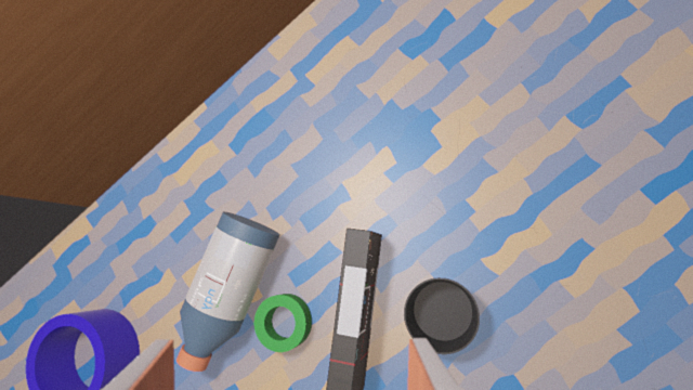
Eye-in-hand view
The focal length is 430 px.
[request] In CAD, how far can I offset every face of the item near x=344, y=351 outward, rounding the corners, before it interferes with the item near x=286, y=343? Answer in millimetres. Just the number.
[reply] 37
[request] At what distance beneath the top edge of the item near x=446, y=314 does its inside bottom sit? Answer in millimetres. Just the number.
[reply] 34
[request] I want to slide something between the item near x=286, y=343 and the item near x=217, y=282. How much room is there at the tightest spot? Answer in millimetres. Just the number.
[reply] 8
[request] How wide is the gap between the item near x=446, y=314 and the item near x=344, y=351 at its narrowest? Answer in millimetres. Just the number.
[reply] 33
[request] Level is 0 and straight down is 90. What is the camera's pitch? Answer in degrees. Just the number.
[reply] 73
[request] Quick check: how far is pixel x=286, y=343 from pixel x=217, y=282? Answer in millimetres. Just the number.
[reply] 88
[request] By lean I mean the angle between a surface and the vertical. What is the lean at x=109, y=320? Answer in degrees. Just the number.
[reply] 0
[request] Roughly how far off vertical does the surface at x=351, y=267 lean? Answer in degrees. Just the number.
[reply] 90
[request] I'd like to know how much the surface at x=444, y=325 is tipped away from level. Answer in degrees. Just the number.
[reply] 0
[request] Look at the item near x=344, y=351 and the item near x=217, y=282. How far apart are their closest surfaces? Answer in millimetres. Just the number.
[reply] 74
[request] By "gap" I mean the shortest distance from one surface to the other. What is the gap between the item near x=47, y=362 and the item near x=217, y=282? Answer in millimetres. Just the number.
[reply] 72
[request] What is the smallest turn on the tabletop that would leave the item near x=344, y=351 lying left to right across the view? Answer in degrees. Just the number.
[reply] 83
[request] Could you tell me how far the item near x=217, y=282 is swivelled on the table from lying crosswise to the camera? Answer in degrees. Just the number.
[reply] 66
